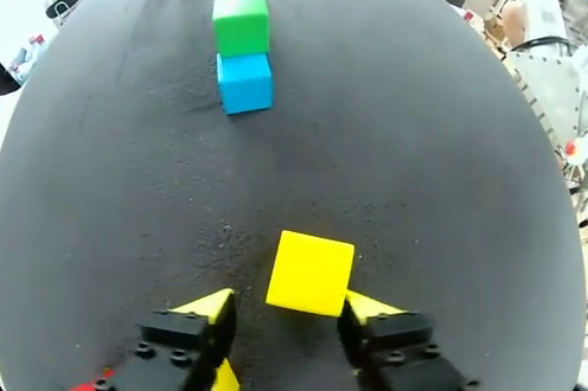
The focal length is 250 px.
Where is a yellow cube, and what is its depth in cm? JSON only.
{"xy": [313, 265], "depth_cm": 9.7}
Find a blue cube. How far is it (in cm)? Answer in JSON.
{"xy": [244, 76], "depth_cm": 12.7}
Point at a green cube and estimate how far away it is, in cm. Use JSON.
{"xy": [240, 17], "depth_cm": 10.7}
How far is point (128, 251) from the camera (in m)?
0.124
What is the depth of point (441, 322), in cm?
11.5
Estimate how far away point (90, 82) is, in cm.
16.9
